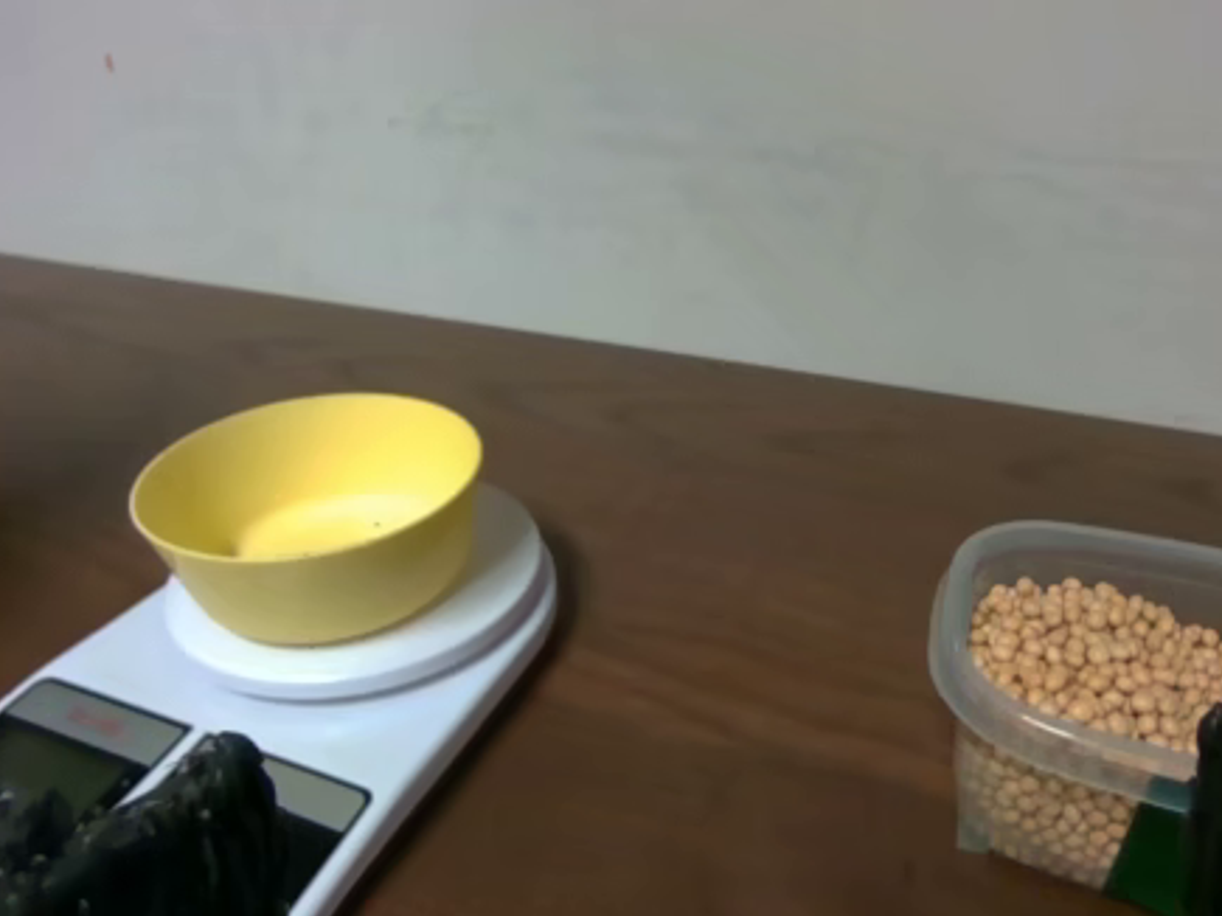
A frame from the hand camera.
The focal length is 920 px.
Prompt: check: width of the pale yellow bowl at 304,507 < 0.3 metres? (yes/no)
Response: Yes

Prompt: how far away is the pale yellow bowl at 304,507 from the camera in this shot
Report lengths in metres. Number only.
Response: 0.368

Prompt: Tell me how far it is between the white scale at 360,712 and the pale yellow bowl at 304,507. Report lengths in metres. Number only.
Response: 0.103

